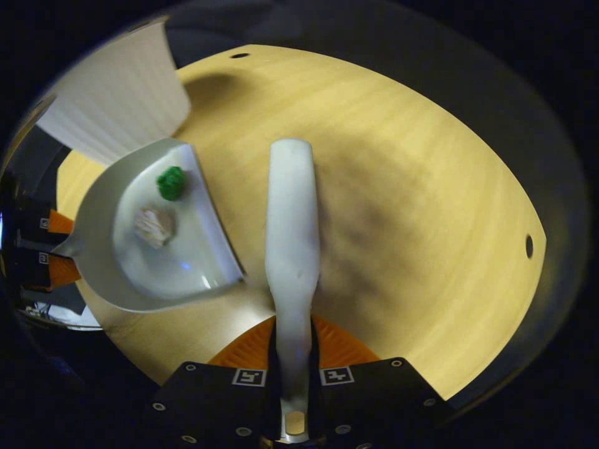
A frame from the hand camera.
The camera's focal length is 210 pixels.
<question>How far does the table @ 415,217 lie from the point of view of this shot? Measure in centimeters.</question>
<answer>17.8 centimeters</answer>
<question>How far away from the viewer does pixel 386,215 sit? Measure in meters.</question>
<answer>0.178 meters</answer>
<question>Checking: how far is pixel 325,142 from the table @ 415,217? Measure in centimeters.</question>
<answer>13.0 centimeters</answer>
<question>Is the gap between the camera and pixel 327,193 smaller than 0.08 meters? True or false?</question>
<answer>false</answer>
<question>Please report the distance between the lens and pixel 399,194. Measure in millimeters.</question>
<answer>184 millimeters</answer>
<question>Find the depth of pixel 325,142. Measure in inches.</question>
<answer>7.8 inches</answer>
